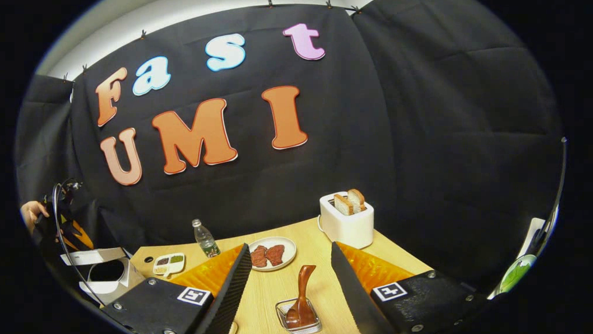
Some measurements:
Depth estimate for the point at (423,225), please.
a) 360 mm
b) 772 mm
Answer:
b
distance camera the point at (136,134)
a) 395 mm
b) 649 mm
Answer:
b
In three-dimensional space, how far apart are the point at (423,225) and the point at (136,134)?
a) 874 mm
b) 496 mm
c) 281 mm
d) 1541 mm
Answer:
d
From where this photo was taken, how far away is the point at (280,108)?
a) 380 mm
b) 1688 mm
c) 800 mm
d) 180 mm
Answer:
c
